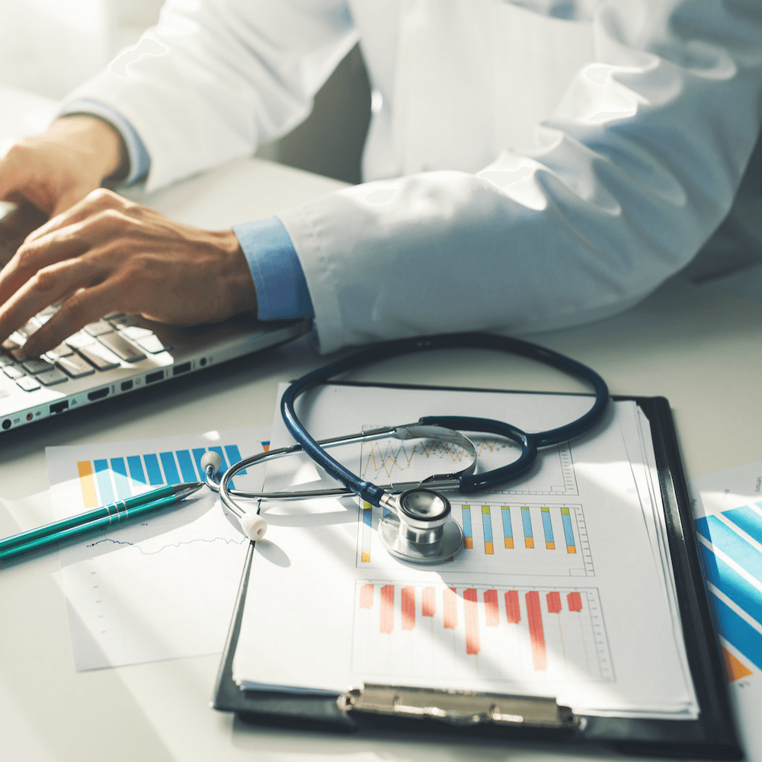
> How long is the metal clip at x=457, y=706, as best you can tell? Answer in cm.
10.8
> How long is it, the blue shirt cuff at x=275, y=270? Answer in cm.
7.1
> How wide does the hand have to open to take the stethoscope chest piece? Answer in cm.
4.7
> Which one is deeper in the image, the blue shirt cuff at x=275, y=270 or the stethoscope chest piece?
blue shirt cuff
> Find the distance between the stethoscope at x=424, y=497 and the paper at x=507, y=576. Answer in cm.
5.9
